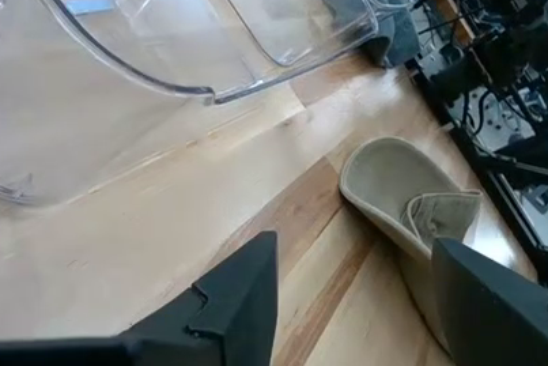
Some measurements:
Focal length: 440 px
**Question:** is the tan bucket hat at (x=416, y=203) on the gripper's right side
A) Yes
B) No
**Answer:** A

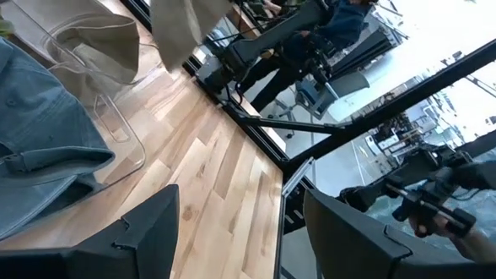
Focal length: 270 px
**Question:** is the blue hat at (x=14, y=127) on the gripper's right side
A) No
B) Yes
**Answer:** A

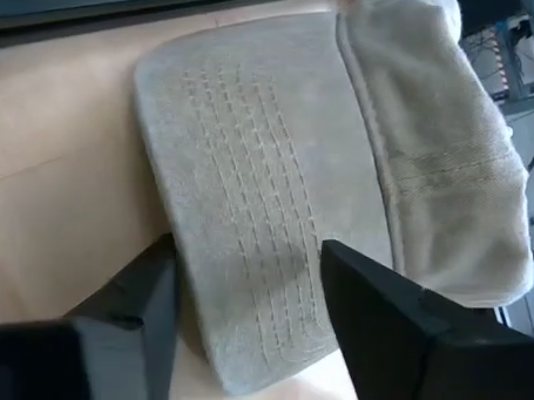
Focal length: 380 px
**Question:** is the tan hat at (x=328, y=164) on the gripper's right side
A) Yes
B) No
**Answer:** A

